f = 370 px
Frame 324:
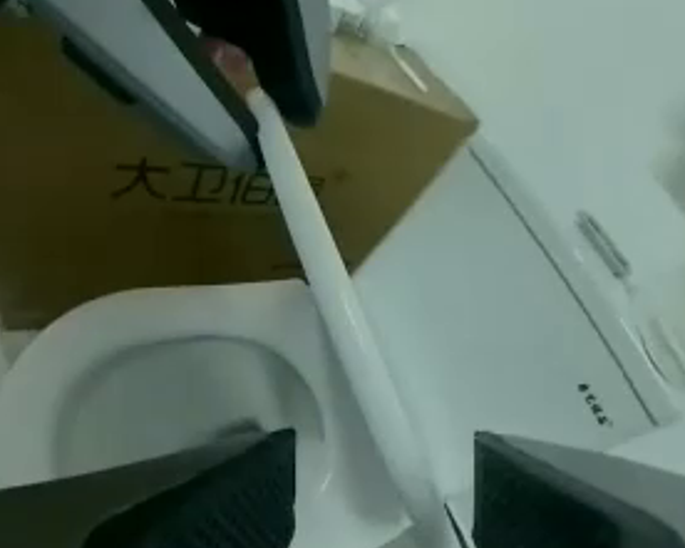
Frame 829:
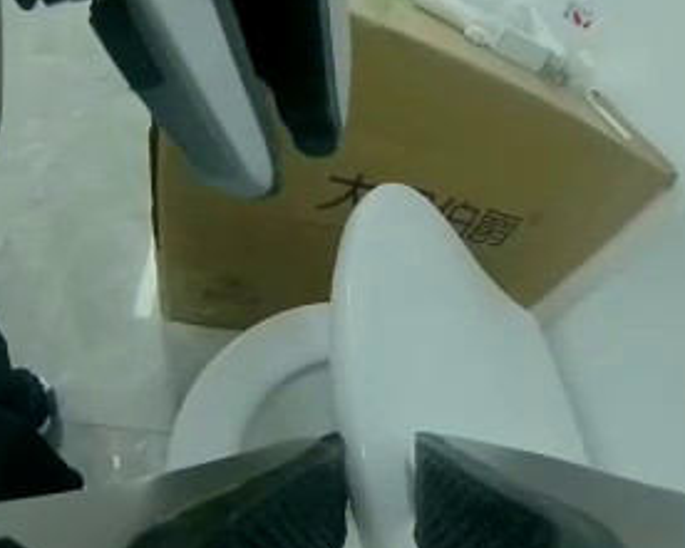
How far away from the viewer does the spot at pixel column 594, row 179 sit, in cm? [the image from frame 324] 51.2 cm.
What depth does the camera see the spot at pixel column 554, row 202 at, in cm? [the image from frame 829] 55.2 cm.
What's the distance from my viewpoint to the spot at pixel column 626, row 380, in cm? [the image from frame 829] 35.3 cm.
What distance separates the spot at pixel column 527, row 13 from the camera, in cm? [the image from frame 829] 55.7 cm.
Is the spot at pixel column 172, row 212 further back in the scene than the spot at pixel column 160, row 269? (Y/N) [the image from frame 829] N.
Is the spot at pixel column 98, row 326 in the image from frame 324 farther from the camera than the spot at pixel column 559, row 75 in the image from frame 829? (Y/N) N.
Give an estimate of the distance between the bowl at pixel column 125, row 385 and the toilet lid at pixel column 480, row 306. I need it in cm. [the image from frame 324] 42.2 cm.
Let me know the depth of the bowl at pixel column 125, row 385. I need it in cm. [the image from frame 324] 41.4 cm.
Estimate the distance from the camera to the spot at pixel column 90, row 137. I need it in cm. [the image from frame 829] 91.2 cm.
